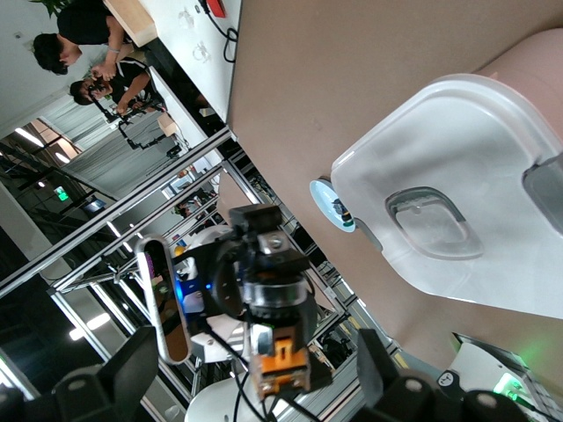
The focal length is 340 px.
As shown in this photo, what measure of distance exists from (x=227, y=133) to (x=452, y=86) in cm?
121.1

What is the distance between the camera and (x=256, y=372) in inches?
11.96

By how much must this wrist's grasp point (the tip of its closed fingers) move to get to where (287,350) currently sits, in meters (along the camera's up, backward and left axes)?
(-0.061, -0.133, -0.014)

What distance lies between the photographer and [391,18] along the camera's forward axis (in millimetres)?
421

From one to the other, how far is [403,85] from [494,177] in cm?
27.3

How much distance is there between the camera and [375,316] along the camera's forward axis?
141.3 cm

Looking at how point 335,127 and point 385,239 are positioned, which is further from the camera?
point 335,127

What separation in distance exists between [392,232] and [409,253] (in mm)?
35

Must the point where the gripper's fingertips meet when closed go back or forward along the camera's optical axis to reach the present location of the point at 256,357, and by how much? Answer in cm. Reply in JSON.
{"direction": "forward", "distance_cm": 13.7}

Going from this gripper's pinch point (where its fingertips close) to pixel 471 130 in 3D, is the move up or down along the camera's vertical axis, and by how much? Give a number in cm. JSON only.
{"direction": "up", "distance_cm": 11.9}

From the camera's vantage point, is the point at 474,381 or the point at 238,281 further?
the point at 474,381

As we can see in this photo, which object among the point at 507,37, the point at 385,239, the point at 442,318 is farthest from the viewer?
the point at 442,318

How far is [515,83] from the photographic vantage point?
224 millimetres

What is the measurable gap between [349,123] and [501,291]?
0.411 meters

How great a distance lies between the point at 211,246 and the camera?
38.8 cm

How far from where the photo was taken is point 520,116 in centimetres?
21.6

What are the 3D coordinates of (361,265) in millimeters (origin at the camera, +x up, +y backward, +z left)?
(-180, -1141, -259)

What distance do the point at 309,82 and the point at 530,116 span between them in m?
0.512

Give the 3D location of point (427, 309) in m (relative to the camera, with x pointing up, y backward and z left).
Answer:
(-0.262, -0.918, -0.391)

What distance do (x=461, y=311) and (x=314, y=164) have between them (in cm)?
49.9

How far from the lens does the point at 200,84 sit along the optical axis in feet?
4.327

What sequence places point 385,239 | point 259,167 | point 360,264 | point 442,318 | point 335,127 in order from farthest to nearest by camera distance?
point 259,167 → point 360,264 → point 442,318 → point 335,127 → point 385,239

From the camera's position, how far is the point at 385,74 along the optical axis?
0.491m

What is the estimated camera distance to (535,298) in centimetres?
30.4

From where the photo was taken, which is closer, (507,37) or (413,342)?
(507,37)

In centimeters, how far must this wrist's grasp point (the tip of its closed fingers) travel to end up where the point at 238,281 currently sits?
18.5

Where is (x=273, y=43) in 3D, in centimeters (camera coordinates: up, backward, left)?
(34.3, -68.8, 2.2)
